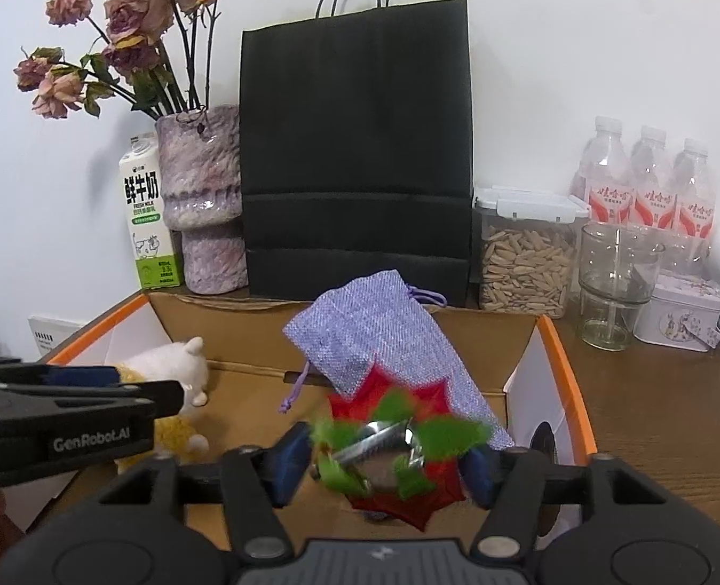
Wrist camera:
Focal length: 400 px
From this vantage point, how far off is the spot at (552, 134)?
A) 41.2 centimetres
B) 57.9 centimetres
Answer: A) 41.2 centimetres
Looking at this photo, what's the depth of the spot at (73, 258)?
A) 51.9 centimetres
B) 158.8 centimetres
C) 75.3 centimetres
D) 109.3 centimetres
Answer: C) 75.3 centimetres
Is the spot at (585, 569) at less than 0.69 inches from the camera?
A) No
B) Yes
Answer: A) No
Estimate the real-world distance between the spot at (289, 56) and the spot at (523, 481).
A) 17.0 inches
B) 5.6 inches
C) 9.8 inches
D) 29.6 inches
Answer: A) 17.0 inches
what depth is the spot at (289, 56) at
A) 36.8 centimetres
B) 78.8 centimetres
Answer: A) 36.8 centimetres
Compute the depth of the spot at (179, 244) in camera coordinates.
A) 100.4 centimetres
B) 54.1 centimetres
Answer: B) 54.1 centimetres
